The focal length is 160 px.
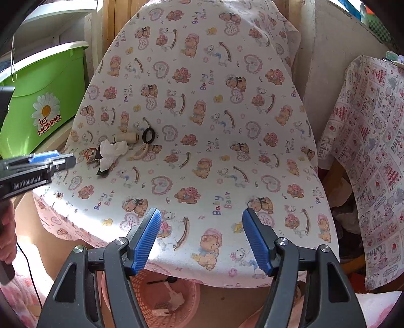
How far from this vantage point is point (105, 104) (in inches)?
11.03

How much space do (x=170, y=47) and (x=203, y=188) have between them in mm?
254

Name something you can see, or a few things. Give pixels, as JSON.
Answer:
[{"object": "pink basket", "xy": [141, 297]}]

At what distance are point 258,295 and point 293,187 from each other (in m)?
0.455

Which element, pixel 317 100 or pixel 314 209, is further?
pixel 317 100

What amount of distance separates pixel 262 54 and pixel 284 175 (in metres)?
0.214

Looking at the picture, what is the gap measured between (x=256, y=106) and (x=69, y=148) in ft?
1.495

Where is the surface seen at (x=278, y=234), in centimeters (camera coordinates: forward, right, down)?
(16.2, 9.4, 7.9)

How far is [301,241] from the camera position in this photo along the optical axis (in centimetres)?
15.1

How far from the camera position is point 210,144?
0.297 m

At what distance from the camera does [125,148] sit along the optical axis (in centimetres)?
26.9

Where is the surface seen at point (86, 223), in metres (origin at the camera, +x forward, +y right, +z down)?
(0.159, -0.158, 0.074)

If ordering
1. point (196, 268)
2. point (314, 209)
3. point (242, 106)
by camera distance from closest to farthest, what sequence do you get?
point (196, 268) → point (314, 209) → point (242, 106)

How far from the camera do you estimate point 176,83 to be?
253mm

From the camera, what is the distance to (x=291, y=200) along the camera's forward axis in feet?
0.659

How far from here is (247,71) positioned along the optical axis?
0.740ft

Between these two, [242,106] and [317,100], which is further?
[317,100]

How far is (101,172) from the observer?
8.96 inches
